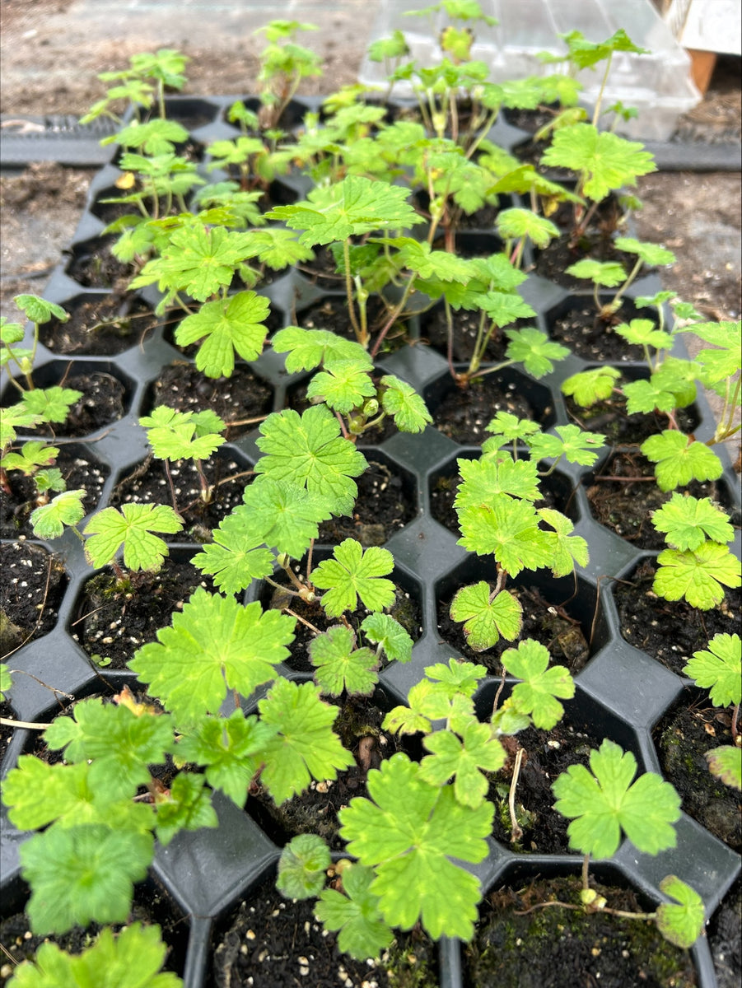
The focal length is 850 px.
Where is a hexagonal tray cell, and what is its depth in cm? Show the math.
Pixel: (547, 766)
Edges: (507, 846), (578, 682)
Size in pixels = √((578 − 507)² + (846 − 682)²) = 179 px
Physical size ≈ 4.8 cm
Depth = focal length × physical size / size in pixels = 850 × 4.8 / 179 = 22.8 cm
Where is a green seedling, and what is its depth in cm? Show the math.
Pixel: (632, 816)
Edges: (591, 752), (690, 944)
Size in pixels = √((690 − 591)² + (944 − 752)²) = 216 px
Physical size ≈ 5.0 cm
Depth = focal length × physical size / size in pixels = 850 × 5.0 / 216 = 19.7 cm
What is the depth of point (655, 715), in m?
0.23
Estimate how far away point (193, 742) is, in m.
0.20
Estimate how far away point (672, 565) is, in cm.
25.2
